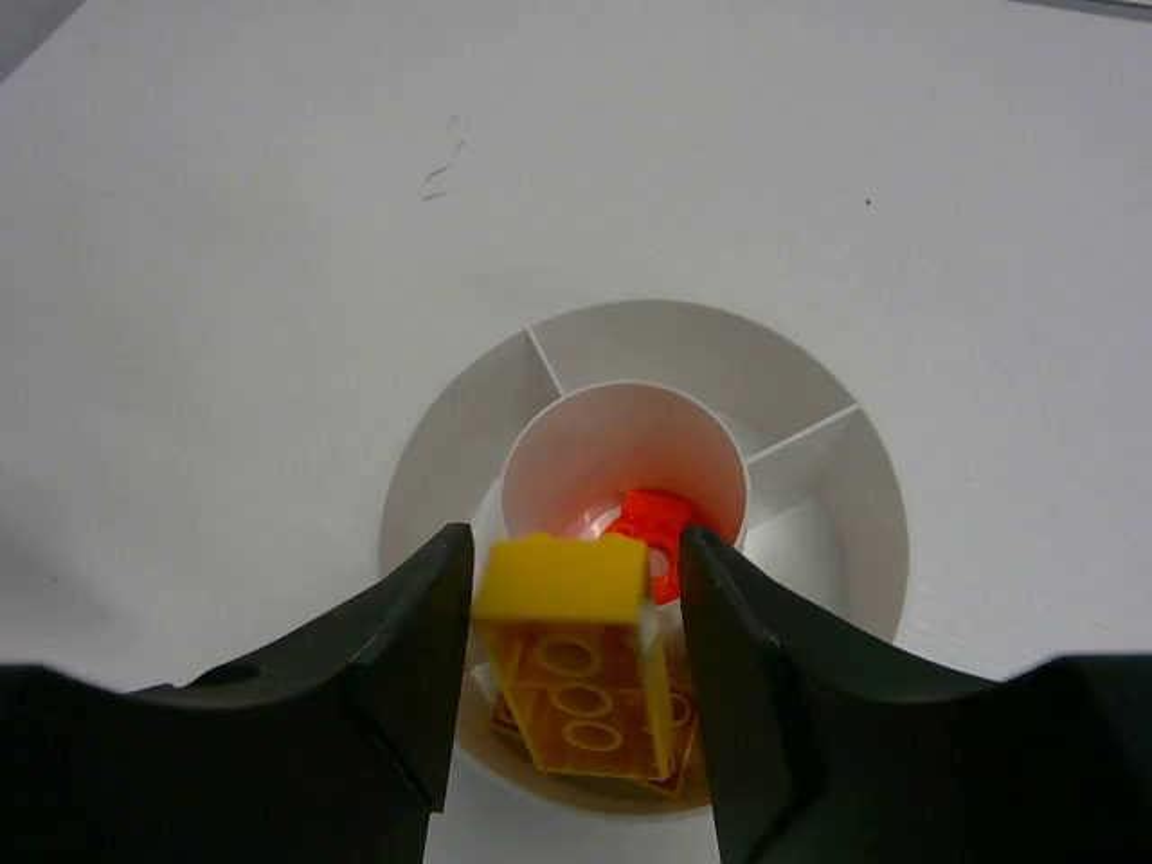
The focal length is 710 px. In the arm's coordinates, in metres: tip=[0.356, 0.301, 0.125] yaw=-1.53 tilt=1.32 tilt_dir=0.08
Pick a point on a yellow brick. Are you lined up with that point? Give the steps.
Yellow brick: at (580, 675)
Where the gripper would land if lowered vertically: (639, 656)
Gap right in the picture ≈ 0.001 m
Gap up in the picture ≈ -0.027 m
Picture right, in the arm's axes = (cos(yaw), sin(yaw)) = (cos(-1.53), sin(-1.53)) = (0.041, -0.999)
Picture up, in the arm's axes = (-sin(yaw), cos(yaw)) = (0.999, 0.041)
Move = gap right × picture right + gap up × picture up = 0.001 × (0.041, -0.999) + (-0.027) × (0.999, 0.041) = (-0.027, -0.002) m
Goal = tip + move = (0.356, 0.301) + (-0.027, -0.002) = (0.329, 0.299) m
Length of the move = √((-0.027)² + (-0.002)²) = 0.027 m
Lined up (within 0.02 m)? 0.027 ≥ 0.02, so no
